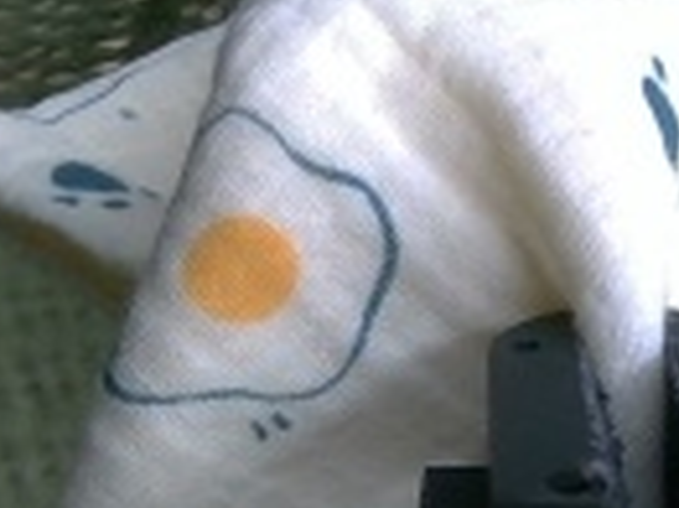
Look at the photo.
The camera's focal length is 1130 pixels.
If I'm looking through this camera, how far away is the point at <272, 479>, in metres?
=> about 0.107 meters
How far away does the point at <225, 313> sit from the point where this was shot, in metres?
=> about 0.108 meters
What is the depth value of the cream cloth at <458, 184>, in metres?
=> about 0.110 meters
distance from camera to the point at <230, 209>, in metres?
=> about 0.110 meters
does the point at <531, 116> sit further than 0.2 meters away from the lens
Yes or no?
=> no
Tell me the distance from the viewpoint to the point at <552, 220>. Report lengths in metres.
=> about 0.102 meters
